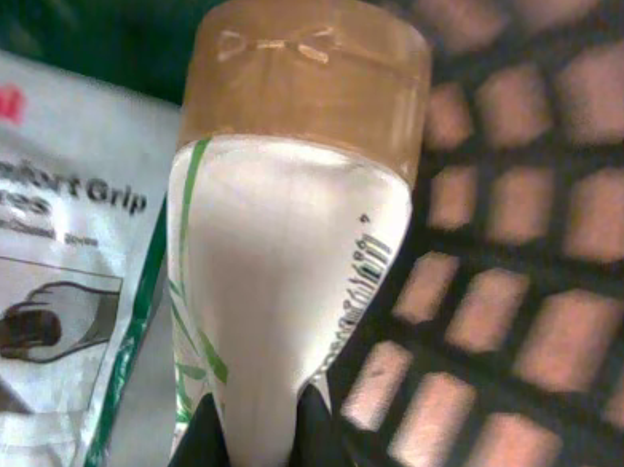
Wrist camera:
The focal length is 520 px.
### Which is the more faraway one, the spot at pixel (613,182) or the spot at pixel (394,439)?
The spot at pixel (394,439)

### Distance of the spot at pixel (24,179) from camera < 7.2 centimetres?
No

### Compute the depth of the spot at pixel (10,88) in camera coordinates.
11.5 centimetres

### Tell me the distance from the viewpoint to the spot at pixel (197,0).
13.1 centimetres

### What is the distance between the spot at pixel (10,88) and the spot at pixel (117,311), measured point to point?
6.2 centimetres

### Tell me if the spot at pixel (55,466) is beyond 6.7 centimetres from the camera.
Yes

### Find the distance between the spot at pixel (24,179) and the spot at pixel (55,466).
7.7 centimetres

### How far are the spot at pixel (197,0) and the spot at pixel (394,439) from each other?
12.9 centimetres

